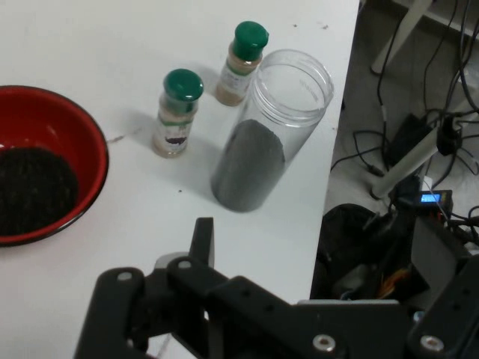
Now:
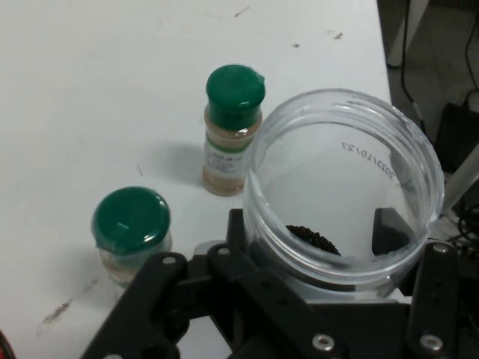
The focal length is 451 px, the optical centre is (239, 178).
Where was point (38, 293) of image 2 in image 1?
[106, 127]
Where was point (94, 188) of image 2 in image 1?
[147, 79]
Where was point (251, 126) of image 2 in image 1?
[254, 60]
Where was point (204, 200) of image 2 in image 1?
[213, 104]
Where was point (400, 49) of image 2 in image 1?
[383, 59]
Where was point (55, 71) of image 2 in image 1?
out of view
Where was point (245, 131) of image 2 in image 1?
[250, 63]
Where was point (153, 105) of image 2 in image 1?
[192, 38]
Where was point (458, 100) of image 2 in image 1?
[419, 114]
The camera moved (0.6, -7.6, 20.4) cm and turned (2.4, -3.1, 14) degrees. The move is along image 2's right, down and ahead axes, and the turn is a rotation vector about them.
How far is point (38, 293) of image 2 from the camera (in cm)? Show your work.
Same point in image 1: (106, 127)
Lens distortion: small
Corrected for the turn = (106, 127) rotated by (-2.4, 3.1, -14) degrees = (126, 177)
Shift in y = 177 - 293 = -116 px
Pixels from centre = 177 - 178 = -1 px
Depth = (focal length * move down - pixels from centre * move ahead) / shift = (451 * (-7.6) - (-1) * 20.4) / (-116) = (-3427.6 - (-20.4)) / (-116) = -3407.2 / (-116) = 29.4 cm
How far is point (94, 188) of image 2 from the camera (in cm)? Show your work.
Same point in image 1: (147, 79)
Lens distortion: small
Corrected for the turn = (147, 79) rotated by (-2.4, 3.1, -14) degrees = (154, 121)
Shift in y = 121 - 188 = -67 px
Pixels from centre = 121 - 178 = -57 px
Depth = (focal length * move down - pixels from centre * move ahead) / shift = (451 * (-7.6) - (-57) * 20.4) / (-67) = (-3427.6 - (-1162.8)) / (-67) = -2264.8 / (-67) = 33.8 cm
